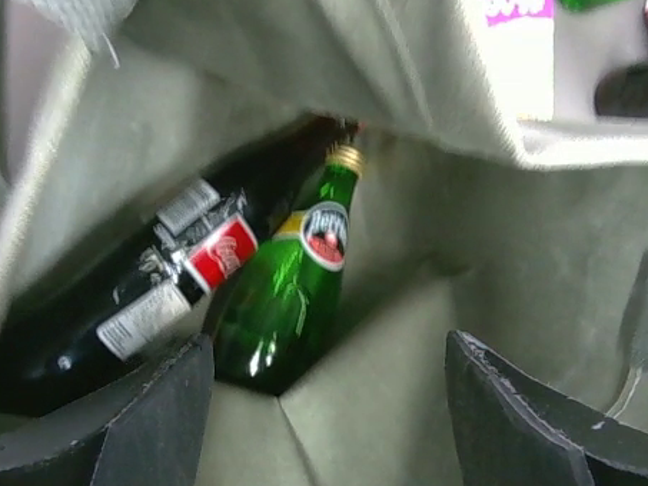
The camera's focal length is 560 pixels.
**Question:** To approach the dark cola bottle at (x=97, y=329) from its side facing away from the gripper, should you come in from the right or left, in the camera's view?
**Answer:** left

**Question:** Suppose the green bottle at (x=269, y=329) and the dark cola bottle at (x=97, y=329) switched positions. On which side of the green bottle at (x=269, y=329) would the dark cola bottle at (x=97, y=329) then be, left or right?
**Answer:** right

